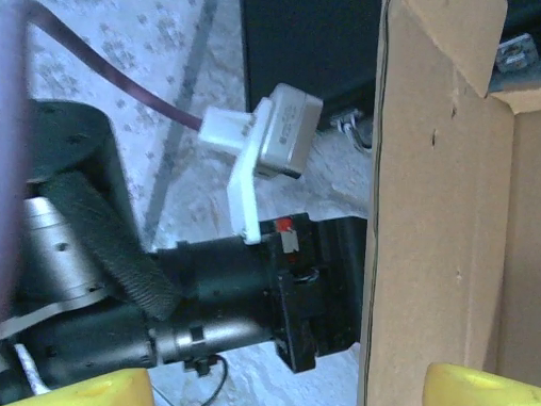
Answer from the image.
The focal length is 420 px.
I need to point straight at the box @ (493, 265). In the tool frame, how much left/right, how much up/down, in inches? right 6 in and down 3 in
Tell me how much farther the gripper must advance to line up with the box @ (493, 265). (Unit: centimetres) 18 cm
